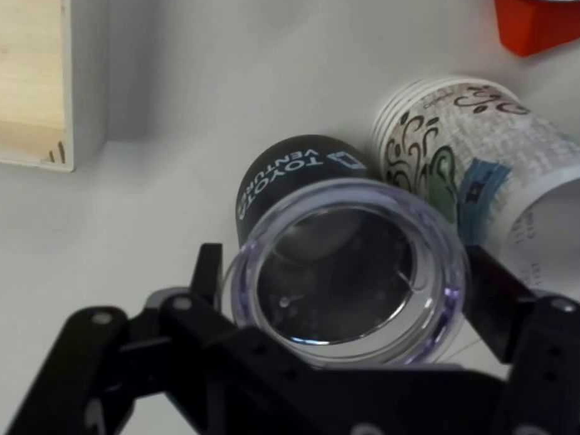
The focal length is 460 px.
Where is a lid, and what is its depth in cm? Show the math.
Location: (346, 277)
Opposite edges: (257, 223), (453, 328)
Size in the image = sqrt((453 - 257)^2 + (328 - 223)^2) = 222 px
Real size: about 7.8 cm
Depth = focal length * real size / size in the image = 460 * 7.8 / 222 = 16.2 cm
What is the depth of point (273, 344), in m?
0.094
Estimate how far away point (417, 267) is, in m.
0.167
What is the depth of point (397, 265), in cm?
17.0
